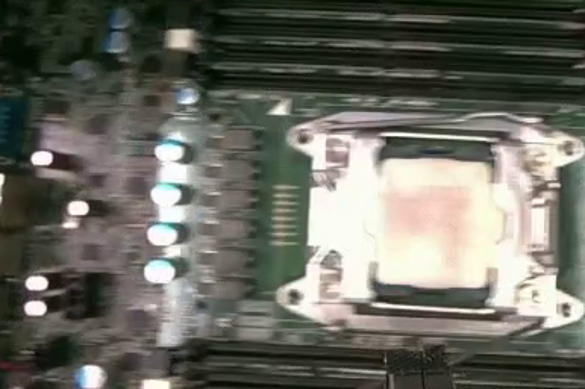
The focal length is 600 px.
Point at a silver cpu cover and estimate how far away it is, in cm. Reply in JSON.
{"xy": [432, 220], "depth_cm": 20.3}
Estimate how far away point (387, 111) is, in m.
0.214
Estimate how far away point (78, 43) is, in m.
0.219
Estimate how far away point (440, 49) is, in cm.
21.6
